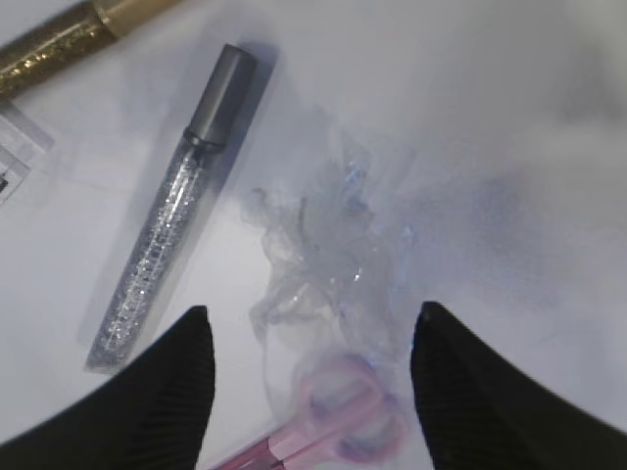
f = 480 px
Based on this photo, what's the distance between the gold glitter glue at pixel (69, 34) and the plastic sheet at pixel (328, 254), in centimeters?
11.0
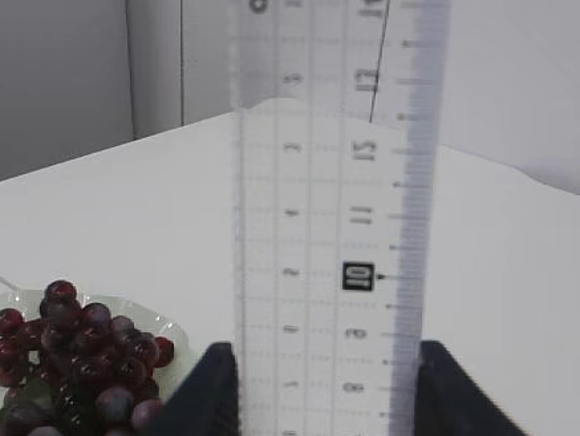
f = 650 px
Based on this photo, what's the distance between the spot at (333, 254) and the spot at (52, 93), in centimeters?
118.1
